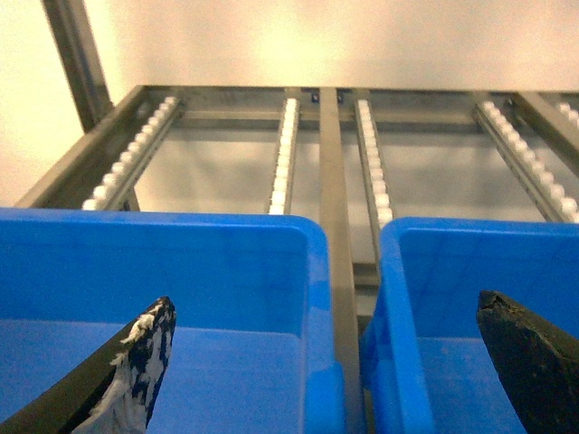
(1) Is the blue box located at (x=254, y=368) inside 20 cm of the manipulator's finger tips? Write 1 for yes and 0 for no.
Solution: 0
